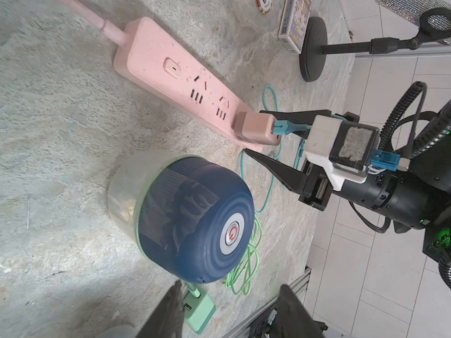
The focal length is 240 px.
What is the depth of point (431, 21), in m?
0.358
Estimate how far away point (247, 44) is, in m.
0.322
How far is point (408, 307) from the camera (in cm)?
68.1
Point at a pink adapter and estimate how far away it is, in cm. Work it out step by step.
Location: (257, 128)
Opposite edges: (255, 143), (259, 113)
Apparent span = √((259 - 255)² + (143 - 113)²) = 30 px
True span ≈ 3.2 cm
Distance = focal length · true span / apparent span = 240 · 3.2 / 30 = 25.6 cm
